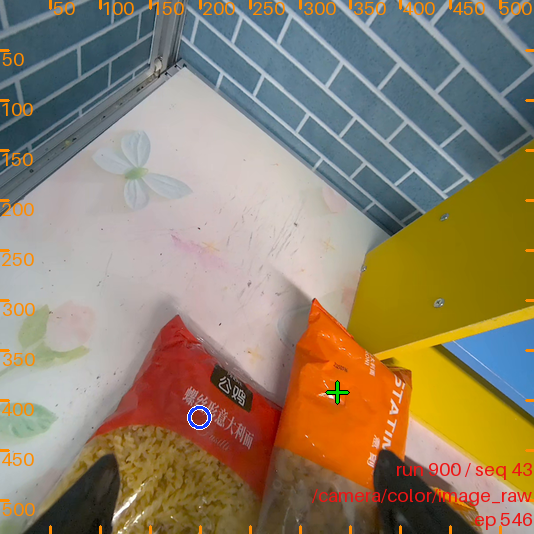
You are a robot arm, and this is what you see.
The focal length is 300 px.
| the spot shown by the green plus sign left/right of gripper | Right. |
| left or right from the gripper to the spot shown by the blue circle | Left. |
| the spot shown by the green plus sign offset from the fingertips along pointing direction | 15.8 centimeters. |
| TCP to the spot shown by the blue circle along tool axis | 11.9 centimeters. |
